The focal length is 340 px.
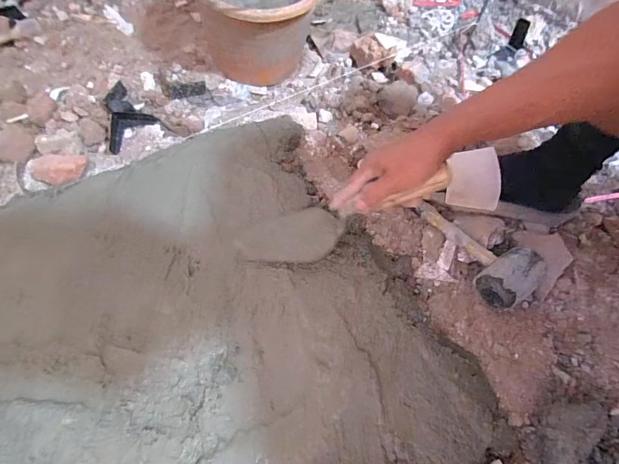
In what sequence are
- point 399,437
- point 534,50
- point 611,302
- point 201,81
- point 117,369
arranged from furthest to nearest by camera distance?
point 534,50, point 201,81, point 611,302, point 117,369, point 399,437

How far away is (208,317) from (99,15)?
80.4cm

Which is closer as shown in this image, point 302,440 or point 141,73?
point 302,440

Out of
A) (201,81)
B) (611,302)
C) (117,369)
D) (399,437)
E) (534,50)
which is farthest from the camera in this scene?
(534,50)

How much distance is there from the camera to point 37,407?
14.89 inches

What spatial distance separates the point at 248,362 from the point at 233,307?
0.073 m

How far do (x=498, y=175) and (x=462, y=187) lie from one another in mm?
52

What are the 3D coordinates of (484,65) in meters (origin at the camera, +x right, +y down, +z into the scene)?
(0.392, -0.371, 0.752)

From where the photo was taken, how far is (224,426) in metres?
0.370

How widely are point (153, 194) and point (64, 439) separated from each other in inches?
12.79

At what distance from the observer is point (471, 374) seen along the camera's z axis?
1.323 ft

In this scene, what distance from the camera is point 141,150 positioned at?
2.043ft

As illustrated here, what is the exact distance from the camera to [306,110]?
25.76 inches

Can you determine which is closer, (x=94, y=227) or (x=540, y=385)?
(x=540, y=385)

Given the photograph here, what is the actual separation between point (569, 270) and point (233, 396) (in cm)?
51.0

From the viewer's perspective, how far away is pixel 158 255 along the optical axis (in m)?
0.475

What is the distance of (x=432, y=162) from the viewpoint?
36.2cm

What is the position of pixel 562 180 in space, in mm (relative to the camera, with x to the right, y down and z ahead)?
(357, -73, 476)

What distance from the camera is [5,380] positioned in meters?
0.390

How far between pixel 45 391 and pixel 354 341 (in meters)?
0.361

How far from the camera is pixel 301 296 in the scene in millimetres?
445

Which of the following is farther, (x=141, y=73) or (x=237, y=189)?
(x=141, y=73)

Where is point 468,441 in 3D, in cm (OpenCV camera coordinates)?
(17.1, 22.5, 36.1)
